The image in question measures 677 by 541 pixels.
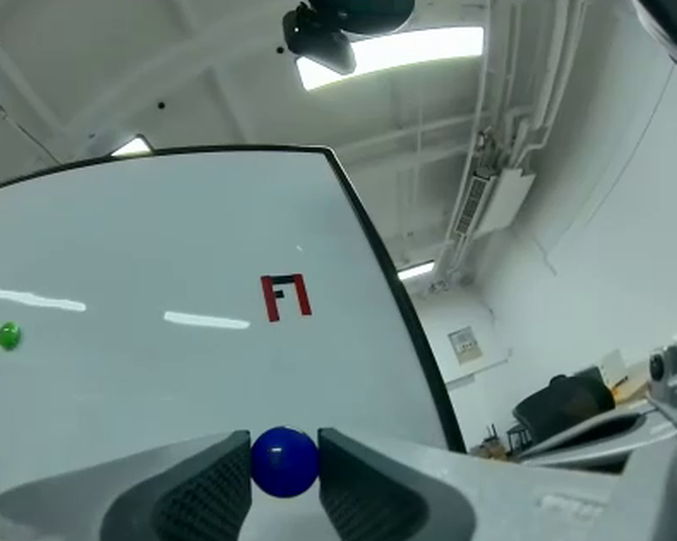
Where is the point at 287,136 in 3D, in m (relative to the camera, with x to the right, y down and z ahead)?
(-0.428, -1.254, 2.246)

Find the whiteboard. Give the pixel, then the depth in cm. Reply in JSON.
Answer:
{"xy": [149, 368], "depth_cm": 17.8}

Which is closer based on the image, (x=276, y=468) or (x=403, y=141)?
(x=276, y=468)

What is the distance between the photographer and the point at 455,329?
4.247 meters

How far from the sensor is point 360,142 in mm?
2355

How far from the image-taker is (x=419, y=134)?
232.2 centimetres

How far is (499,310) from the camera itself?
405.9 cm

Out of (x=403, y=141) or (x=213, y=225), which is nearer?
(x=213, y=225)

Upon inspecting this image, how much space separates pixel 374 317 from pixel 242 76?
2275 millimetres

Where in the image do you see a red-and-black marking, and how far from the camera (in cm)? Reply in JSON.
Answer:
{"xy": [285, 298], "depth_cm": 26.7}

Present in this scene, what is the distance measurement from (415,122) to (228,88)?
1.743 meters

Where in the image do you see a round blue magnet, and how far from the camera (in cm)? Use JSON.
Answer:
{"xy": [285, 463], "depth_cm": 9.2}

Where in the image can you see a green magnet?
(7, 338)

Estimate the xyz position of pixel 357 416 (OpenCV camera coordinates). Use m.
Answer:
(0.021, 0.131, 0.215)

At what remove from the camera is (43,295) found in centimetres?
17.0

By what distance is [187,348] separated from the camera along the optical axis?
201 millimetres

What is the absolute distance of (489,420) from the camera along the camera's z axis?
11.885 feet

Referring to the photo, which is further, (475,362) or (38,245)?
(475,362)

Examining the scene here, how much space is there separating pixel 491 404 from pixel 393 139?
160.26 inches

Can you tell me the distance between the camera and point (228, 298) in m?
0.246

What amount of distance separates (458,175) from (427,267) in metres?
1.169
